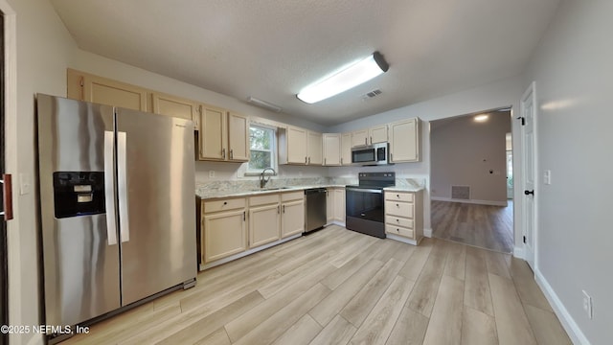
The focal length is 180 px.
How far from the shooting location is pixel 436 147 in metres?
6.71

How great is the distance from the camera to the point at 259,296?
68.6 inches

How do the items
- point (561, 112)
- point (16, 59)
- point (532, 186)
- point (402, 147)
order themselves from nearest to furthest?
1. point (16, 59)
2. point (561, 112)
3. point (532, 186)
4. point (402, 147)

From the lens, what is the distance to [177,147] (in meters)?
1.84

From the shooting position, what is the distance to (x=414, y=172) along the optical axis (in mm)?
3428

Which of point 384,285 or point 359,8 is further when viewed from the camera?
point 384,285

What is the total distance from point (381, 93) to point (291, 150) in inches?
74.1

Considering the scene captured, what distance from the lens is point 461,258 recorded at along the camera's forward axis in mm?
2430

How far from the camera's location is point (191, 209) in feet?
6.30

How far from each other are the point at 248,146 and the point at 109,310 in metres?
2.22

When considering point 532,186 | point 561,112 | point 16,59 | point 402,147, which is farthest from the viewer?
point 402,147

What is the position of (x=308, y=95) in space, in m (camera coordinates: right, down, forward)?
(0.04, -1.23, 2.91)

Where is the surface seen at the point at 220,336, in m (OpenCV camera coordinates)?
(-0.62, 1.19, 1.32)

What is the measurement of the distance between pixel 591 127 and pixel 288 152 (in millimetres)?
3262

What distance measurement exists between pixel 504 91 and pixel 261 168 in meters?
3.97

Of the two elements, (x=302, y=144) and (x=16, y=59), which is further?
(x=302, y=144)

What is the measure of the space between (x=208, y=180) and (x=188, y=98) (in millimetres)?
1193

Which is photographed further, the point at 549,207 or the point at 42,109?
the point at 549,207

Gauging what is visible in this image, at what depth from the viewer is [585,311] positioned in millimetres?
1140

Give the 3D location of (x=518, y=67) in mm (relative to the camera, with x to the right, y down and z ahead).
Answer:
(2698, -1334, 2312)

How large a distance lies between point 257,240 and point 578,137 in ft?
10.4

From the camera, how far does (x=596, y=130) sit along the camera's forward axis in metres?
1.07

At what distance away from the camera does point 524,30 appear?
1703 millimetres
